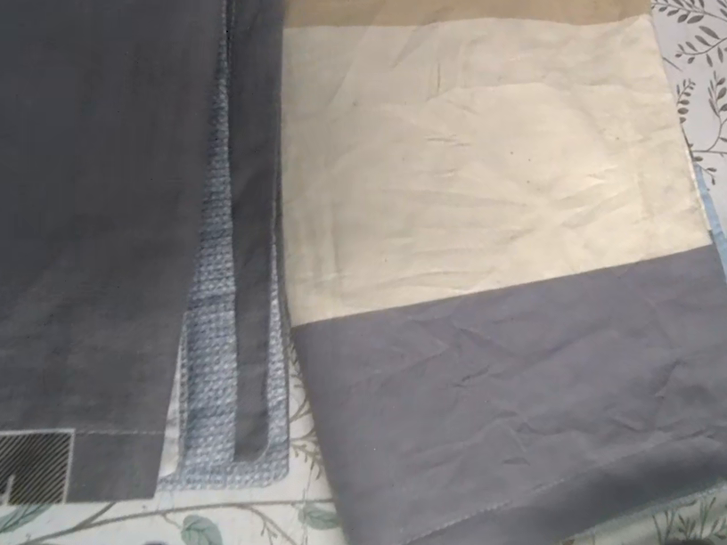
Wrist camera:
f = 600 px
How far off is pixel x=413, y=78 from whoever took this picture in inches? 9.8
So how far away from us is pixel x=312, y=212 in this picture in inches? 9.1
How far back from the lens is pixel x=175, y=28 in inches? 8.6
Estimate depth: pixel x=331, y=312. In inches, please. 8.9
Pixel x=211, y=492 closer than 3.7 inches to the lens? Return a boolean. false
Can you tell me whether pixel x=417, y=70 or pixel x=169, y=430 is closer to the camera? pixel x=169, y=430
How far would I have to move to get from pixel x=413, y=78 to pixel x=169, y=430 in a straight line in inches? 6.1
